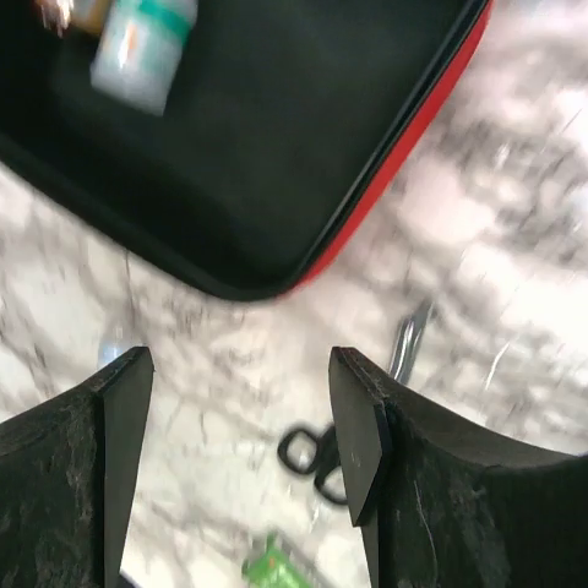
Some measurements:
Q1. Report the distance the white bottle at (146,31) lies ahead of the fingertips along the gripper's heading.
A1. about 20.2cm

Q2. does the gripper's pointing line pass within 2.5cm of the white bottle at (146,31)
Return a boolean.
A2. false

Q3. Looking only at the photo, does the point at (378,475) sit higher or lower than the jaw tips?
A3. lower

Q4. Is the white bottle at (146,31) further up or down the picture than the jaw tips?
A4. up

